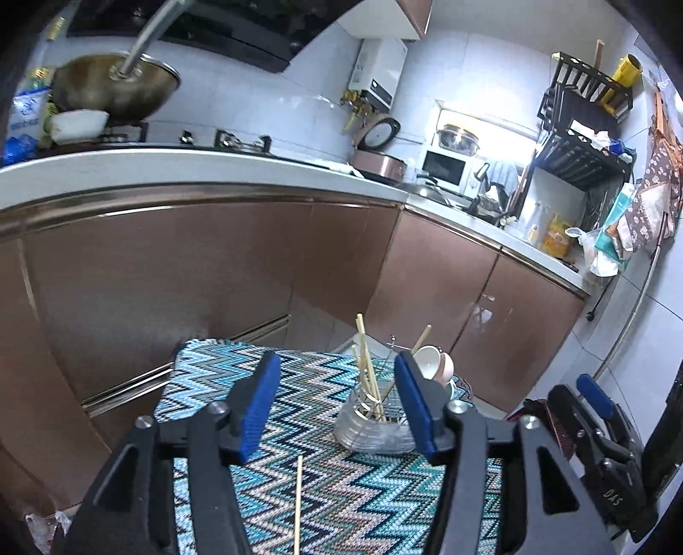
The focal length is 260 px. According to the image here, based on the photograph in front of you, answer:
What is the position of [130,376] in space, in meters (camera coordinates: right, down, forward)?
(-0.368, 0.157, 0.338)

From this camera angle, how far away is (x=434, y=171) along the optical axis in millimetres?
1389

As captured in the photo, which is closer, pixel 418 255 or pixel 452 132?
pixel 418 255

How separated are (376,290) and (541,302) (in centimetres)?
74.5

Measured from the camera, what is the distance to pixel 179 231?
13.07 inches

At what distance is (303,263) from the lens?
655 millimetres

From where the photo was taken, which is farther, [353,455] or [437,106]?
[437,106]

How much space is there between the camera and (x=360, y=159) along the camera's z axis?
1.37 m

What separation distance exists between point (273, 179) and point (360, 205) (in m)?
0.38

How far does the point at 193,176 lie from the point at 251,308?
12.92 inches

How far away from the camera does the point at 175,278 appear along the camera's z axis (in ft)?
1.19

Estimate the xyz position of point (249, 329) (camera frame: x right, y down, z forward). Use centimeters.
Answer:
(-20.8, 9.8, 58.5)

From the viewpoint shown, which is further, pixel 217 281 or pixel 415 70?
pixel 415 70

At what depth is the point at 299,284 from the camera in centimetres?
67.8

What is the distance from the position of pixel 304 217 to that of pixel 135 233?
0.37 m

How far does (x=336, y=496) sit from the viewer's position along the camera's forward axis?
262 millimetres

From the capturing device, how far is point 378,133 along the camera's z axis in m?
1.36
